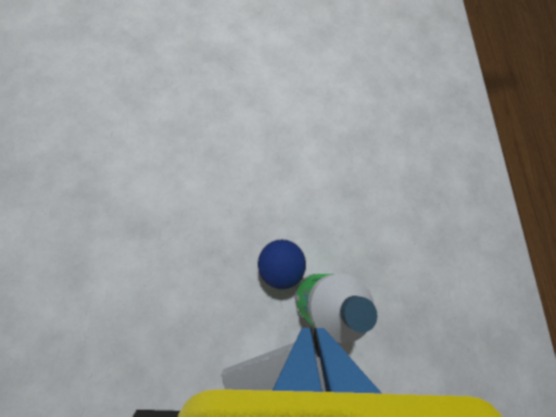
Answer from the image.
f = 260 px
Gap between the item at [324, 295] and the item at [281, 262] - 6 mm
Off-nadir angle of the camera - 15°
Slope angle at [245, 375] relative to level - 0°
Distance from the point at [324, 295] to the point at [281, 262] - 73 mm
